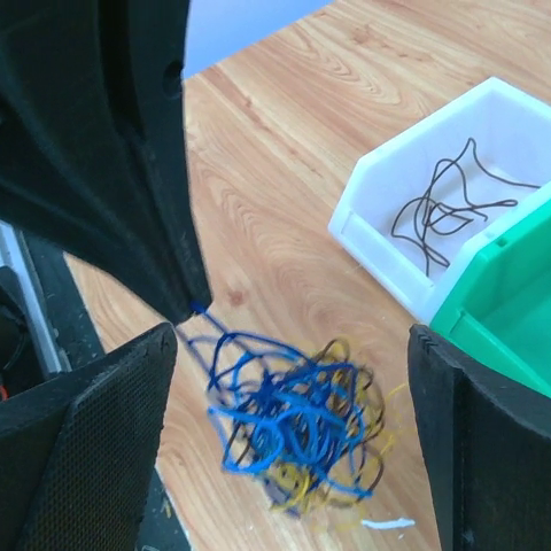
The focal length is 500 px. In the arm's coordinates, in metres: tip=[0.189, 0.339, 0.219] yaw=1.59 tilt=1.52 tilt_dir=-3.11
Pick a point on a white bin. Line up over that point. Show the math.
White bin: at (537, 148)
Where the gripper would land: (357, 500)
Offset right in the picture ~ 0.162 m
Offset up in the picture ~ 0.245 m
Picture right, in the arm's axes = (cos(yaw), sin(yaw)) = (cos(1.59), sin(1.59)) = (-0.019, 1.000)
Picture up, in the arm's axes = (-sin(yaw), cos(yaw)) = (-1.000, -0.019)
Move = offset right * picture right + offset up * picture up = 0.162 * (-0.019, 1.000) + 0.245 * (-1.000, -0.019) = (-0.248, 0.157) m
Target = tip + move = (0.189, 0.339) + (-0.248, 0.157) = (-0.059, 0.496) m
Length of the move = sqrt((-0.248)**2 + 0.157**2) = 0.294 m
Already lined up (within 0.02 m)? 0.294 >= 0.02, so no
